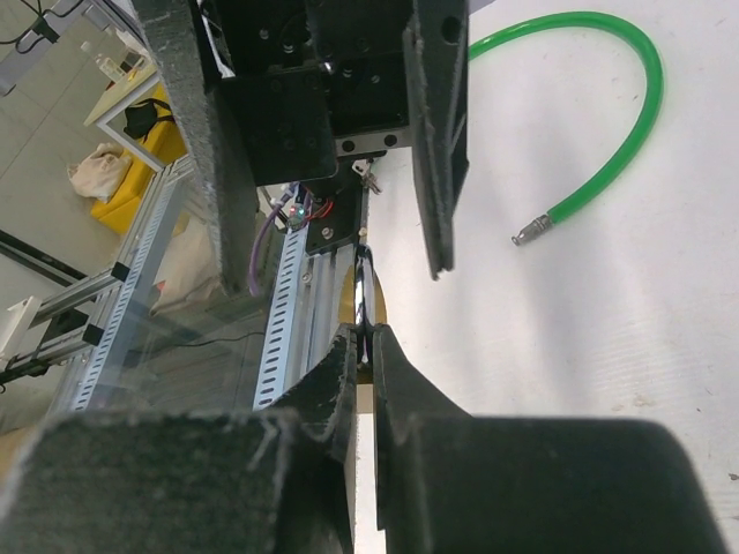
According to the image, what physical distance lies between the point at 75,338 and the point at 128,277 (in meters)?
0.128

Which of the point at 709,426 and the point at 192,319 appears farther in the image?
the point at 192,319

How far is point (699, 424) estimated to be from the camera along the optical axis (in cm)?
24.5

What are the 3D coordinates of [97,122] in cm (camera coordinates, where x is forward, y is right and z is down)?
(204.2, -125.6, -72.2)

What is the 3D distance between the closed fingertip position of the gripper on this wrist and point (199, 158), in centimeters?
8.2

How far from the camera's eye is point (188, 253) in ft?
2.781

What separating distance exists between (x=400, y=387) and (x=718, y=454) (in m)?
0.237

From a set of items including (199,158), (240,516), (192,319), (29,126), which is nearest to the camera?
(240,516)

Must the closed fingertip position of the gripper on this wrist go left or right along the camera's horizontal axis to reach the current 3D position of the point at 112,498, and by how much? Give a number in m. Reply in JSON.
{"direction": "left", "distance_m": 0.017}

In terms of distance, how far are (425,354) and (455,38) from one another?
256 mm

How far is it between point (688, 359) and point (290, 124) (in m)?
0.260

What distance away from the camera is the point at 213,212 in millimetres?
150

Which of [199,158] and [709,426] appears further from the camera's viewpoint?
[709,426]

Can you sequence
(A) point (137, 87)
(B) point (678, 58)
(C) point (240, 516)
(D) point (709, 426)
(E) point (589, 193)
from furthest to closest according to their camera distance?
(A) point (137, 87), (B) point (678, 58), (E) point (589, 193), (D) point (709, 426), (C) point (240, 516)

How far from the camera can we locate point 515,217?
0.385m

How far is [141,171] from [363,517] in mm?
2628

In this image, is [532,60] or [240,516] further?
[532,60]

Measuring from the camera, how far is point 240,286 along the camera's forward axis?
0.155 meters

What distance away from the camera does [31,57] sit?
2.191ft

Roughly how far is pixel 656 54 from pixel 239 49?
1.245 ft

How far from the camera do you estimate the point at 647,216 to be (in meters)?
0.322

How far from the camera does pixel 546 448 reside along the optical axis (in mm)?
33

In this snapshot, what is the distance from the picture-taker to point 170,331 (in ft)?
2.271

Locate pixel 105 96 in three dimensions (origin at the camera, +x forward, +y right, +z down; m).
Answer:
(2.085, -1.245, -0.862)

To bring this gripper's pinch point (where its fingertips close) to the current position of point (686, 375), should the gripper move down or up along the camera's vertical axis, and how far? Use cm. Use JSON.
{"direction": "down", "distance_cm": 3.8}

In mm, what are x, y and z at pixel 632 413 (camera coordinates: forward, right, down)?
(265, 155, 79)

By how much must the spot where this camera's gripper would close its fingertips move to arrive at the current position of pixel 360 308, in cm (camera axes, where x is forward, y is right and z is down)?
(-0.7, -0.2, -0.9)
